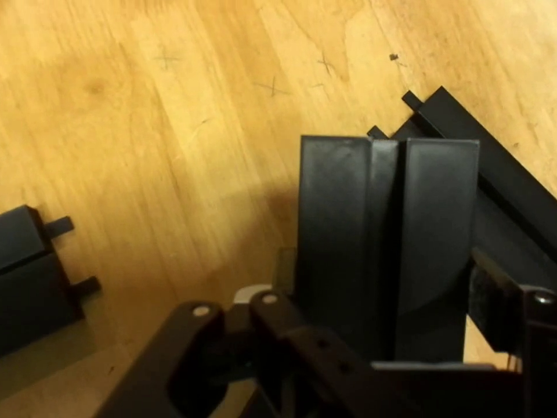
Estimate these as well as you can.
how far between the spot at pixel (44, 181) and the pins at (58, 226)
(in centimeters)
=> 2.5
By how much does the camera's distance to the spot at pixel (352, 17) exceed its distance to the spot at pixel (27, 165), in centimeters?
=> 3.9
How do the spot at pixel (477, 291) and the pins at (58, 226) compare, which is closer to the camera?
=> spot at pixel (477, 291)
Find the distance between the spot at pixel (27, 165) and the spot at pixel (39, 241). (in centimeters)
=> 4.5
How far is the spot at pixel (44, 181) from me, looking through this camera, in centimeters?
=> 23.0
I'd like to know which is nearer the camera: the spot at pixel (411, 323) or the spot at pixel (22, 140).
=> spot at pixel (411, 323)
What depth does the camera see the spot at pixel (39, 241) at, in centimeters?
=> 21.3
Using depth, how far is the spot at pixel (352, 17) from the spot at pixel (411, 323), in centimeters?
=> 20.2
